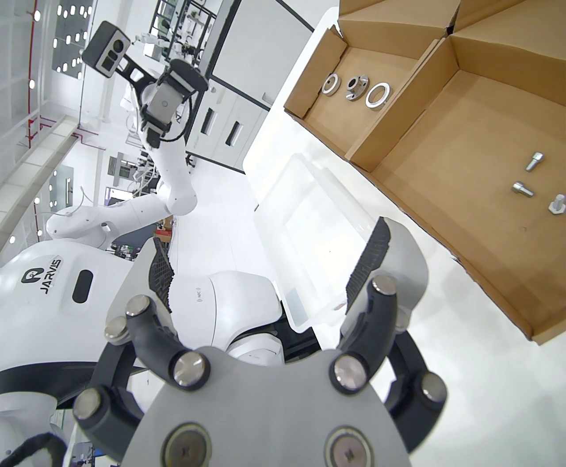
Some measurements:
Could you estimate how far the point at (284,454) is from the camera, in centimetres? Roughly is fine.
4 centimetres
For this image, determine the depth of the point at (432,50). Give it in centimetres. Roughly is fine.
27 centimetres
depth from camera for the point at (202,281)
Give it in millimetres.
542 millimetres
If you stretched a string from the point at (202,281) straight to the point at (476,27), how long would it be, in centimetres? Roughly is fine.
68 centimetres
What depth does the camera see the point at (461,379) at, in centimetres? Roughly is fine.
23 centimetres
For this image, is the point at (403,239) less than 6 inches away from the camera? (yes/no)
yes
